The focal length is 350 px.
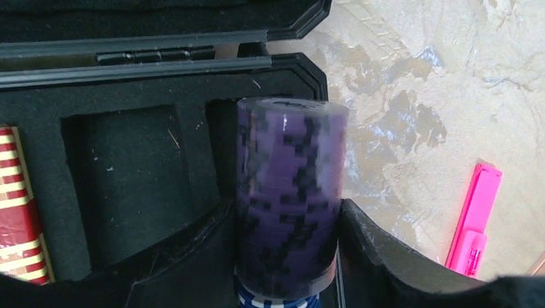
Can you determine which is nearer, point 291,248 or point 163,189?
point 291,248

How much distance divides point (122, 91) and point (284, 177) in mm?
72

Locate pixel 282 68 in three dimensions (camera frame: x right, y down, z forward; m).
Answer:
(0.005, -0.038, 0.157)

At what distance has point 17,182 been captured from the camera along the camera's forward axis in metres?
0.123

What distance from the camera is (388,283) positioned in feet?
0.208

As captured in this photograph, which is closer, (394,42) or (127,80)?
(127,80)

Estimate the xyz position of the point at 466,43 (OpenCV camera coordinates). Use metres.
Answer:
(0.150, -0.086, 0.258)

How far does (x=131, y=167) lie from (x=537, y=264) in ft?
1.195

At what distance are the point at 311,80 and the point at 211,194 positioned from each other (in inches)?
2.66

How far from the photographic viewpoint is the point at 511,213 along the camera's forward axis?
0.977 ft

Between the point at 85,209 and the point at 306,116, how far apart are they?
9.6 centimetres

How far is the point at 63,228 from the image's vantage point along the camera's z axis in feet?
0.448

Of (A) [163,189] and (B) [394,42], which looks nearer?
(A) [163,189]

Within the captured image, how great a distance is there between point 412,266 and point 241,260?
0.074 m

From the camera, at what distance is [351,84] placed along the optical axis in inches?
8.98

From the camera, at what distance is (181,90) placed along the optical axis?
0.145m

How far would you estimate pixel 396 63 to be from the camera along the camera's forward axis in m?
0.238

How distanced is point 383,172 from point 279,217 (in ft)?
0.489

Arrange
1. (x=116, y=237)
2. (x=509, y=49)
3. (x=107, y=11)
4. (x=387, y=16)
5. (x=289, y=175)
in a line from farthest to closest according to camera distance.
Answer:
(x=509, y=49)
(x=387, y=16)
(x=116, y=237)
(x=107, y=11)
(x=289, y=175)

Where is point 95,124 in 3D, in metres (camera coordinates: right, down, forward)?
(-0.073, -0.012, 0.153)

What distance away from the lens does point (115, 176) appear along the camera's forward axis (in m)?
0.160

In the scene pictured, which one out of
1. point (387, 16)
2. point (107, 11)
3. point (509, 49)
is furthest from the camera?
point (509, 49)

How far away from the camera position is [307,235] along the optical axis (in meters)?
0.120
